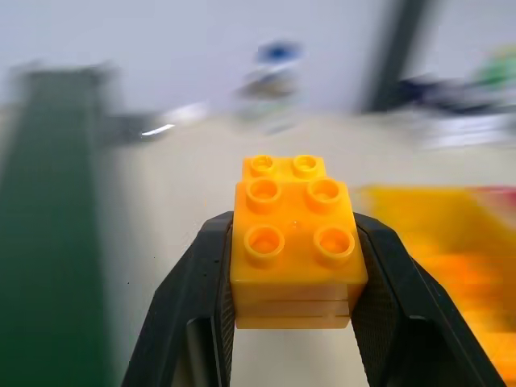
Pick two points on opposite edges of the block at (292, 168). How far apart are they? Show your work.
Real size ≈ 2.5 cm
Edge pixels: (243, 168), (324, 168)
Size in the image = 324 - 243 = 81 px
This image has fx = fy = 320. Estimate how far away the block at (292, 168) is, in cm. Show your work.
Depth = focal length × real size / size in the image = 320 × 2.5 / 81 = 9.9 cm
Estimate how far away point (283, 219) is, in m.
0.08
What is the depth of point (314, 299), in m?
0.08
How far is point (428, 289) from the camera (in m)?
0.06
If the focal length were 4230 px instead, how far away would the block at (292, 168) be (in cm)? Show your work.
Depth = focal length × real size / size in the image = 4230 × 2.5 / 81 = 130.6 cm
